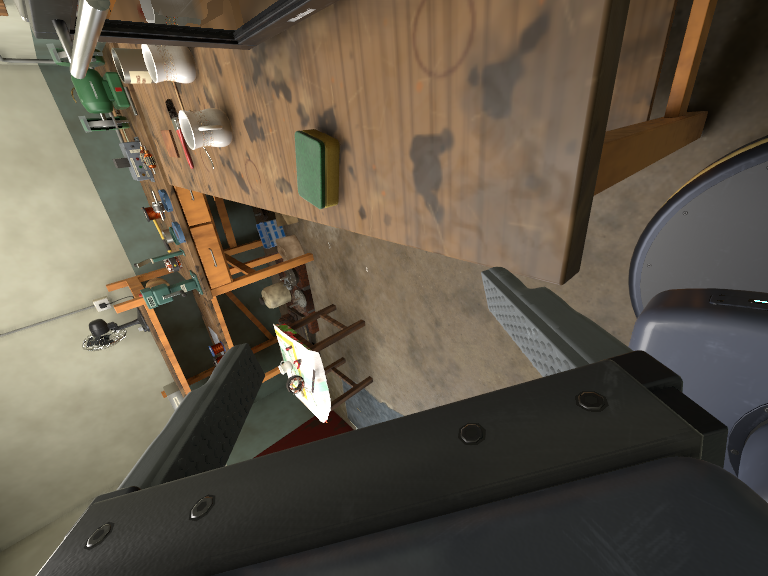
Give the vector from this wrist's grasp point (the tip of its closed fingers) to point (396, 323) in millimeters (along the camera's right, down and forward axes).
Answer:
(85, 202, 1903)

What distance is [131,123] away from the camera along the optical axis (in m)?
1.831

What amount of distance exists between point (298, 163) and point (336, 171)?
0.063 meters

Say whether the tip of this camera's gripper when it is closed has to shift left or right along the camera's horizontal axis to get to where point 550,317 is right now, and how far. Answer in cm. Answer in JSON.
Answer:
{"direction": "right", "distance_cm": 5.8}

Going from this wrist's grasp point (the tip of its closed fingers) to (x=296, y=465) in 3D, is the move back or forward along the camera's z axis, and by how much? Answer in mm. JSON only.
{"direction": "back", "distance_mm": 92}

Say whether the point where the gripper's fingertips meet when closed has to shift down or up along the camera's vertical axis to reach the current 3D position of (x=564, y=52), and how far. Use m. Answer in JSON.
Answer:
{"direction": "up", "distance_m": 0.181}

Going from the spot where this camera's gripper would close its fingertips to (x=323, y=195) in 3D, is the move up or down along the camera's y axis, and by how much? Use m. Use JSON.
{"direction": "up", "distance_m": 0.148}

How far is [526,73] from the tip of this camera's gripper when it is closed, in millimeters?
236

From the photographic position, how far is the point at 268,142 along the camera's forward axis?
23.28 inches

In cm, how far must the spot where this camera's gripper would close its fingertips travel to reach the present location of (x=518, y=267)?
21.5

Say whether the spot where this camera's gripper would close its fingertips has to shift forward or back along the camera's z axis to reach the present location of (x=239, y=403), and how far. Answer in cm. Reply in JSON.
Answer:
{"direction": "back", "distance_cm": 2.1}

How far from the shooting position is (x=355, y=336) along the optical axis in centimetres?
252.4

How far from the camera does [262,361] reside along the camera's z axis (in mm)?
3641

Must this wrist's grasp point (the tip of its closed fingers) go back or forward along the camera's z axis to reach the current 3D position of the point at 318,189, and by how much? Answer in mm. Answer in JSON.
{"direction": "forward", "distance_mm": 312}

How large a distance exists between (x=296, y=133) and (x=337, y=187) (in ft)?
0.291

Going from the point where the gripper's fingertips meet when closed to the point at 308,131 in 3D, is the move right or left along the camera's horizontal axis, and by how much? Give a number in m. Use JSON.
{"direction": "left", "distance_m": 0.097}

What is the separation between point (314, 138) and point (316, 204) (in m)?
0.090

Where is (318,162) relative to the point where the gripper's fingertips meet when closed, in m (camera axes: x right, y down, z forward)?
(-0.080, -0.185, 0.288)

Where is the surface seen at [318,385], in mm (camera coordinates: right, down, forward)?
(-421, 627, 2136)

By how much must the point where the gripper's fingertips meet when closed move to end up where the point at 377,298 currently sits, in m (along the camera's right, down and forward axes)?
(-0.034, 0.049, 1.958)
